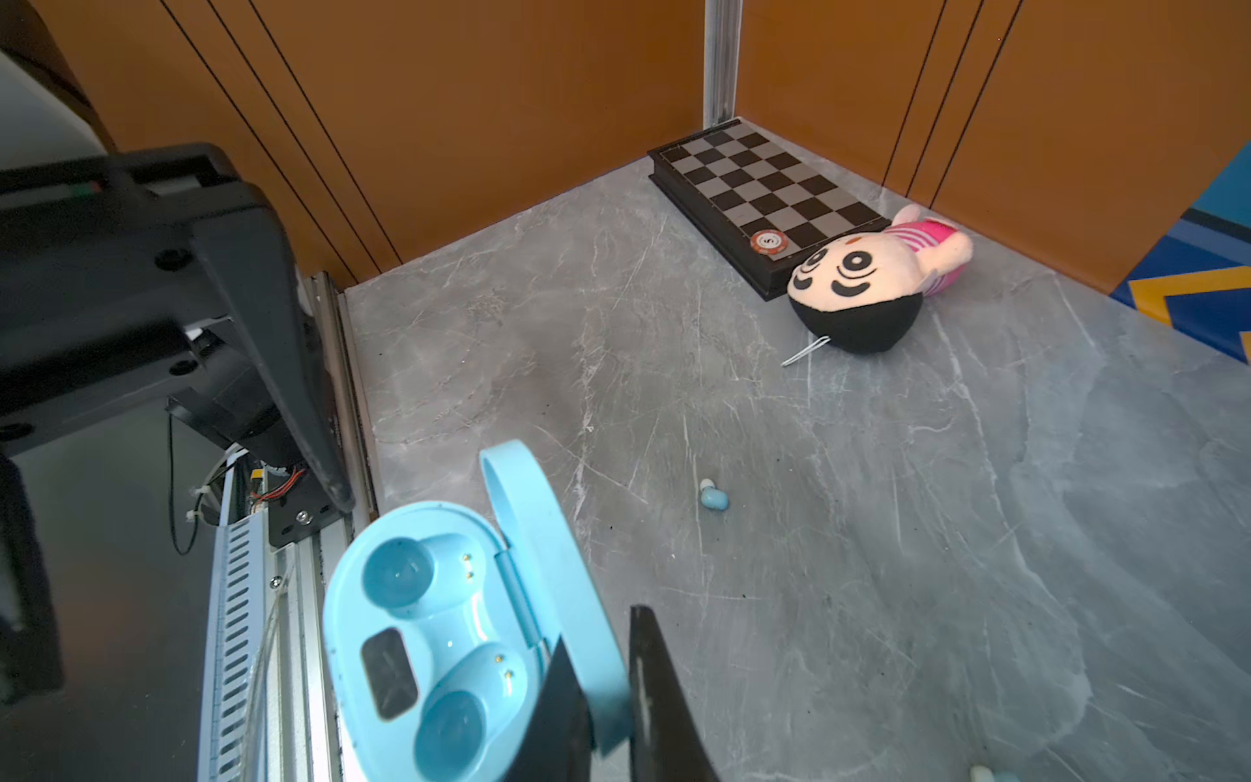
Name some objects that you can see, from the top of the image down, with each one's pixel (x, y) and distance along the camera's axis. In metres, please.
checkered chess board box: [735, 184]; 0.579 m
plush doll: [861, 293]; 0.373 m
small blue earbud: [711, 497]; 0.355 m

